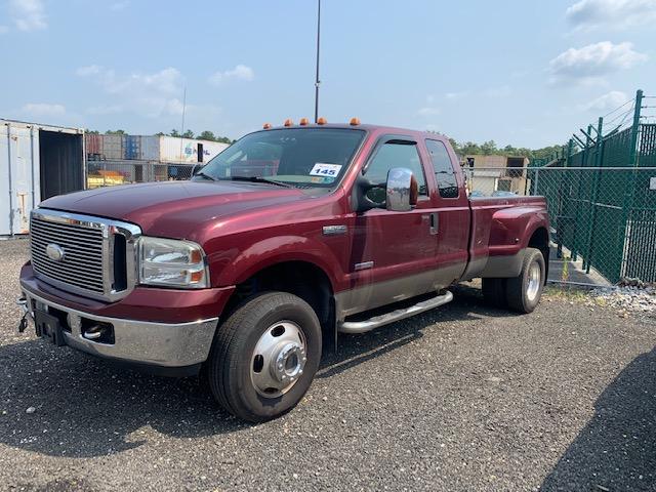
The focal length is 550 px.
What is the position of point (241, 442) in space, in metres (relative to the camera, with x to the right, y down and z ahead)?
(-0.53, 1.19, 3.35)

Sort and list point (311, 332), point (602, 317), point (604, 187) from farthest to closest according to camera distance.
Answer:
point (604, 187) → point (602, 317) → point (311, 332)

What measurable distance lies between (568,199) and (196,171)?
10.1 metres

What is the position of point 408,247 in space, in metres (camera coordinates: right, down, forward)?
(0.69, 0.01, 4.71)

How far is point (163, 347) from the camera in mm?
3102

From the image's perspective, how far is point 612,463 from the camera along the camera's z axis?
324 centimetres

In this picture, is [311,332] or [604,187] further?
[604,187]

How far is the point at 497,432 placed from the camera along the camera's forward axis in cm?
360

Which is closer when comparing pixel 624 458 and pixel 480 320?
pixel 624 458

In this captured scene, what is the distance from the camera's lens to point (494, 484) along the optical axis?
3004mm

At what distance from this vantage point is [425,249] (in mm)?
4938

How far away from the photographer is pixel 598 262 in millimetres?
9875

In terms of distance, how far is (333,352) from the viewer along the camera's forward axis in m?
5.06

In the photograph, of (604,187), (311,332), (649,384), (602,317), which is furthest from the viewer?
(604,187)

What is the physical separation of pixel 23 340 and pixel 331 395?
9.55 feet

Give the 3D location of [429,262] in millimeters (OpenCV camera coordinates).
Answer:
(931, 154, 5023)

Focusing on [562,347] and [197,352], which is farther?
[562,347]

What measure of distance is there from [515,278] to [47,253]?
5.04 metres

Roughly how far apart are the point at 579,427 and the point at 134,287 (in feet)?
9.88

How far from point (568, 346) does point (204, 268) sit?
3981mm

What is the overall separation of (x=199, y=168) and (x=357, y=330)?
2622 millimetres

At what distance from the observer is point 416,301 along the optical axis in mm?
5746

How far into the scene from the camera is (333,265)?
156 inches
